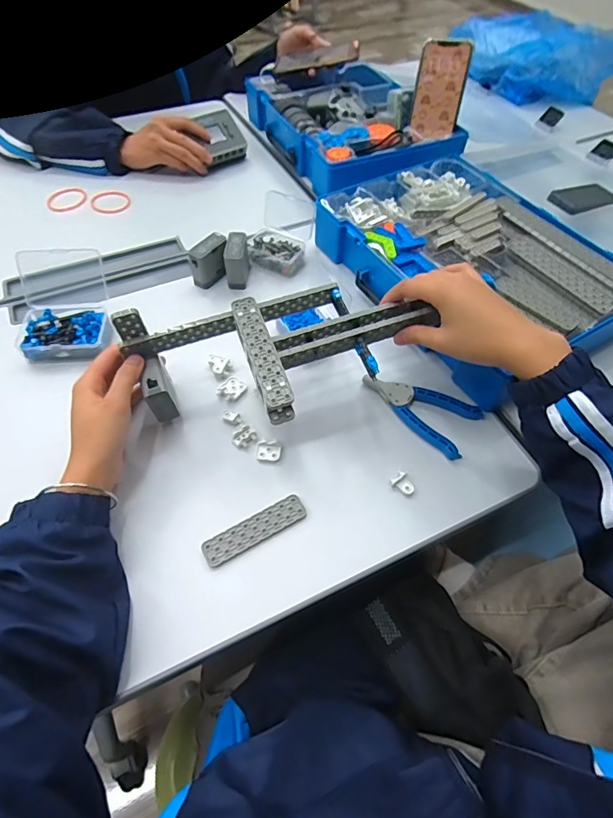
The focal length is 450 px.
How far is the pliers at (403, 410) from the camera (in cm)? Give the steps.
Opposite edges: (362, 380), (484, 416)
Real size across the view ≈ 14.0 cm
Apparent size = √((484 - 362)² + (416 - 380)²) = 127 px
Depth = focal length · real size / apparent size = 450 · 14.0 / 127 = 49.6 cm
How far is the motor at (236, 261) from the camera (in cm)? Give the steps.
Opposite edges: (233, 231), (239, 290)
Real size across the view ≈ 7.8 cm
Apparent size = √((239 - 233)² + (290 - 231)²) = 59 px
Depth = focal length · real size / apparent size = 450 · 7.8 / 59 = 59.5 cm
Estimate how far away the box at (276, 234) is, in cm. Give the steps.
Opposite edges: (292, 196), (270, 270)
Real size across the view ≈ 11.1 cm
Apparent size = √((292 - 270)² + (270 - 196)²) = 77 px
Depth = focal length · real size / apparent size = 450 · 11.1 / 77 = 64.9 cm
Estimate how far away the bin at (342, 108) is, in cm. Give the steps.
Opposite edges: (245, 84), (465, 144)
Real size across the view ≈ 41.0 cm
Apparent size = √((465 - 245)² + (144 - 84)²) = 228 px
Depth = focal length · real size / apparent size = 450 · 41.0 / 228 = 80.9 cm
